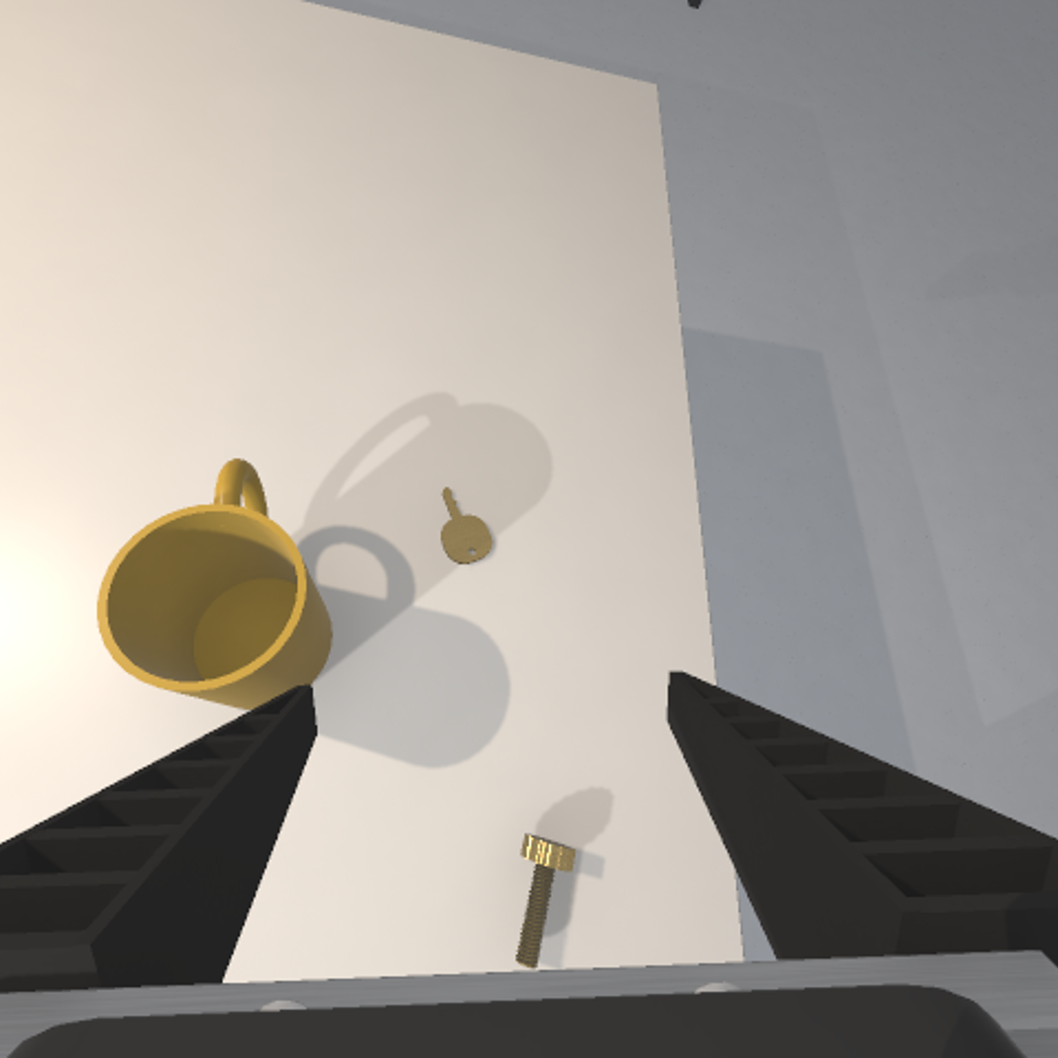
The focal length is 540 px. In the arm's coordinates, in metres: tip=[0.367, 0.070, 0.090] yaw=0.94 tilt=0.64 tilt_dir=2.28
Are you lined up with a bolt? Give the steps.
Bolt: at (541, 887)
Going straight down, the gripper lands at: (433, 730)
Error right in the image ≈ 0.048 m
Error up in the image ≈ -0.067 m
Image right, in the arm's axes = (cos(yaw), sin(yaw)) = (cos(0.94), sin(0.94)) = (0.590, 0.808)
Image up, in the arm's axes = (-sin(yaw), cos(yaw)) = (-0.808, 0.590)
Move = error right × image right + error up × image up = 0.048 × (0.590, 0.808) + (-0.067) × (-0.808, 0.590) = (0.082, -0.001) m
Goal = tip + move = (0.367, 0.070) + (0.082, -0.001) = (0.449, 0.069) m
Distance to move = √(0.082² + (-0.001)²) = 0.082 m
Lined up (within 0.02 m)? 0.082 ≥ 0.02, so no
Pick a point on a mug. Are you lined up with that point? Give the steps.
Mug: at (217, 600)
Going straight down, the gripper lands at: (433, 730)
Error right in the image ≈ -0.110 m
Error up in the image ≈ 0.064 m
Image right, in the arm's axes = (cos(yaw), sin(yaw)) = (cos(0.94), sin(0.94)) = (0.590, 0.808)
Image up, in the arm's axes = (-sin(yaw), cos(yaw)) = (-0.808, 0.590)
Move = error right × image right + error up × image up = -0.110 × (0.590, 0.808) + 0.064 × (-0.808, 0.590) = (-0.117, -0.051) m
Goal = tip + move = (0.367, 0.070) + (-0.117, -0.051) = (0.250, 0.019) m
Distance to move = √((-0.117)² + (-0.051)²) = 0.128 m
Lined up (within 0.02 m)? 0.128 ≥ 0.02, so no
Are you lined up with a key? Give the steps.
Key: at (463, 534)
Going straight down, the gripper lands at: (433, 730)
Error right in the image ≈ 0.016 m
Error up in the image ≈ 0.105 m
Image right, in the arm's axes = (cos(yaw), sin(yaw)) = (cos(0.94), sin(0.94)) = (0.590, 0.808)
Image up, in the arm's axes = (-sin(yaw), cos(yaw)) = (-0.808, 0.590)
Move = error right × image right + error up × image up = 0.016 × (0.590, 0.808) + 0.105 × (-0.808, 0.590) = (-0.075, 0.075) m
Goal = tip + move = (0.367, 0.070) + (-0.075, 0.075) = (0.292, 0.145) m
Distance to move = √((-0.075)² + 0.075²) = 0.106 m
Lined up (within 0.02 m)? 0.106 ≥ 0.02, so no
